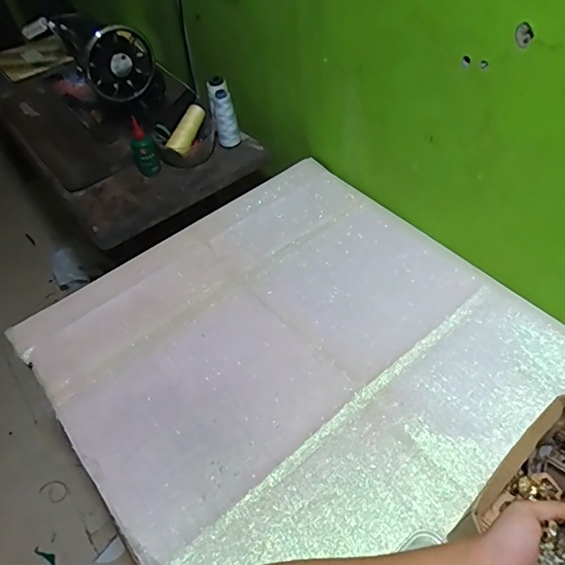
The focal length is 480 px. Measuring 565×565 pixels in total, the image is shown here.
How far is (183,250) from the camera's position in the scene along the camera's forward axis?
0.81m

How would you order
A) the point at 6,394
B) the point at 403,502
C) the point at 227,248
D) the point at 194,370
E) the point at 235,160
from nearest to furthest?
the point at 403,502, the point at 194,370, the point at 227,248, the point at 235,160, the point at 6,394

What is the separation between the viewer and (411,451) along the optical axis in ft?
1.88

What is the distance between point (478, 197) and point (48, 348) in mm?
671

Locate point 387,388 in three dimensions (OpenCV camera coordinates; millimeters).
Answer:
(137, 139, 625)

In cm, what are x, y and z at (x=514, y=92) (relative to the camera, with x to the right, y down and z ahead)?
(26.4, -21.6, 54.3)

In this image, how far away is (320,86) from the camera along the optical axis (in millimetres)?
820

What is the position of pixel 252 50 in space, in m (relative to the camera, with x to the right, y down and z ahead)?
(-0.060, -0.467, 0.963)

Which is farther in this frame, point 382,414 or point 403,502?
point 382,414

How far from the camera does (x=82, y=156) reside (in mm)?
1031

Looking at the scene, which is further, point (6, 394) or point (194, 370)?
point (6, 394)

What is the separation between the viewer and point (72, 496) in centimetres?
133.9

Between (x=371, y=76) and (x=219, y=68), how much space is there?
484 mm

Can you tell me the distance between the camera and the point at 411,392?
619 mm

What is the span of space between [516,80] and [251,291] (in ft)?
1.48

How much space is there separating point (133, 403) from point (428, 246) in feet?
1.68

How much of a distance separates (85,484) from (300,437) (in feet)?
3.40

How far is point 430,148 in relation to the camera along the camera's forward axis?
2.296 ft

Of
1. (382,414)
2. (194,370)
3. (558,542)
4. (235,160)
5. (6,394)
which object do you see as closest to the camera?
(558,542)

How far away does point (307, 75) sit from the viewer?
33.54 inches

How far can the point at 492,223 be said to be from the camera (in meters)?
0.68

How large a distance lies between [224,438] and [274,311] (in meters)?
0.21

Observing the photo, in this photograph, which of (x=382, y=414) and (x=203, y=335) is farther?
(x=203, y=335)
